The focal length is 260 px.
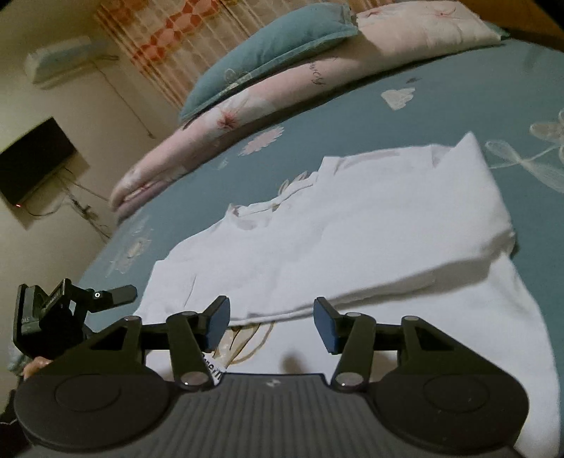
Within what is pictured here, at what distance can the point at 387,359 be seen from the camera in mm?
128

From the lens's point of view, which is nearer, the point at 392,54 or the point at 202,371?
the point at 202,371

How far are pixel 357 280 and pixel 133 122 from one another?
272.0 cm

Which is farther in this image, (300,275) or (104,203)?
(104,203)

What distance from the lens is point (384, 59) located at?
51.7 centimetres

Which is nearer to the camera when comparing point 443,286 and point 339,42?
point 443,286

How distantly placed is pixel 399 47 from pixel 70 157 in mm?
2113

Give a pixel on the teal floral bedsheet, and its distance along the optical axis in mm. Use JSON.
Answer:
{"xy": [458, 106], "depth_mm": 277}

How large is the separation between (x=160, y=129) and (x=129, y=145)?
0.481m

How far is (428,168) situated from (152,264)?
50.4 centimetres

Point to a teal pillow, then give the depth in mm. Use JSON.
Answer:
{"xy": [268, 60], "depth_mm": 634}

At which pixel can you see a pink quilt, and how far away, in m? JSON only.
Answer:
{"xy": [247, 102], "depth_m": 0.719}

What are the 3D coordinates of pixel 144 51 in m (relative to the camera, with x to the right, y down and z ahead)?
(-1.281, -1.897, 1.850)

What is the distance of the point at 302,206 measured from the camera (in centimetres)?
31.6

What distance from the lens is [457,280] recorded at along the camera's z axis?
0.451 feet

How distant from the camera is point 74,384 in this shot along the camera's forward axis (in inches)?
1.69

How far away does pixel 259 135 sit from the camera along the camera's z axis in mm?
744

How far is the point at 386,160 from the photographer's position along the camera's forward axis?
279 mm

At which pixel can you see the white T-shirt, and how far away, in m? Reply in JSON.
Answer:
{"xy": [353, 226], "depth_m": 0.235}

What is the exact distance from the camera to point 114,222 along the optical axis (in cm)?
179.5

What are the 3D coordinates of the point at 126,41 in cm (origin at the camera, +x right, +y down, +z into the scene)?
(-149.1, -204.5, 174.3)
